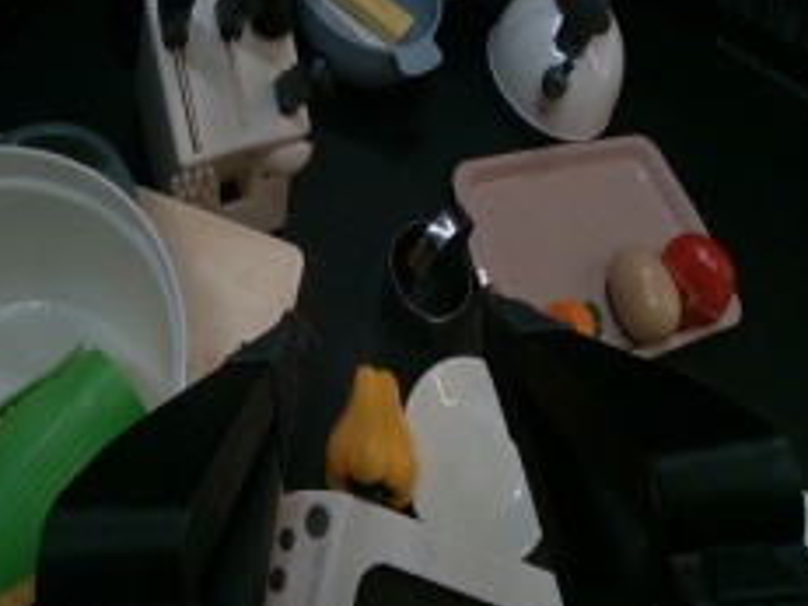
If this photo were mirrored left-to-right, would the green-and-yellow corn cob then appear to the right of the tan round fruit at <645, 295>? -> yes
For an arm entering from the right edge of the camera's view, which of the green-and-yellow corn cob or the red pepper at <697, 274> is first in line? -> the red pepper
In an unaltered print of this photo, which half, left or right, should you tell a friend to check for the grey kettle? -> right
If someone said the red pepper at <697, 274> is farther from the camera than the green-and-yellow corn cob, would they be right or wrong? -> right
